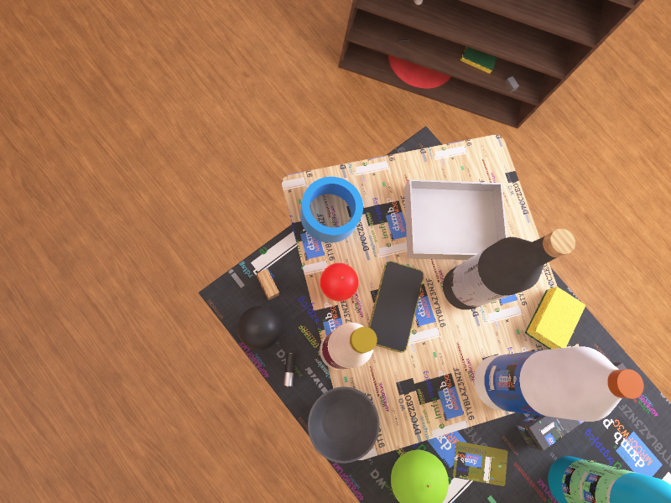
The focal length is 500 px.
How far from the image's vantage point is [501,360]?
75.4cm

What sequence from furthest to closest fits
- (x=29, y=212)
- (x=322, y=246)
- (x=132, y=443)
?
(x=29, y=212) > (x=132, y=443) > (x=322, y=246)

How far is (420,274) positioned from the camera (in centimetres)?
84.5

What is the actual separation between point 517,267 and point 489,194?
0.978ft

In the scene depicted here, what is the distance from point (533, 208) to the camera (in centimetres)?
183.3

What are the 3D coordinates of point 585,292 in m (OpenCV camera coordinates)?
(0.888, 0.145, 1.776)

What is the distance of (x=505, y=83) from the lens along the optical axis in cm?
174.8

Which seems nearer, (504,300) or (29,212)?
(504,300)

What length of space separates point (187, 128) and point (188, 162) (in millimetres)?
126

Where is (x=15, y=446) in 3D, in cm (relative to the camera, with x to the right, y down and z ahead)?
(-91.7, 55.9, 143.0)

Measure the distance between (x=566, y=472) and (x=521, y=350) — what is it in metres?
0.193

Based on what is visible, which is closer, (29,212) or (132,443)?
(132,443)

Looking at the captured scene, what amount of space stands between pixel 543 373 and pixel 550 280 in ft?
1.017

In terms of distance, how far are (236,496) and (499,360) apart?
1.050 meters

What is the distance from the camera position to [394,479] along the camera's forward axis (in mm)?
720

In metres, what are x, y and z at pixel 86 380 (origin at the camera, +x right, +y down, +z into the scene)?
(-0.746, 0.386, 1.497)

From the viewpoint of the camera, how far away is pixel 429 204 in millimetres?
885

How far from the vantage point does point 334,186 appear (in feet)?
2.738

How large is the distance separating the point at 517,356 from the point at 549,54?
1260 millimetres

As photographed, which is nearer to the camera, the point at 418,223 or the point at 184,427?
the point at 418,223

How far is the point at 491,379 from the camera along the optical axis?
0.755 m

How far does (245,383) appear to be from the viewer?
1553 mm

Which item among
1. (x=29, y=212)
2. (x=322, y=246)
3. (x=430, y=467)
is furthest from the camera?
(x=29, y=212)
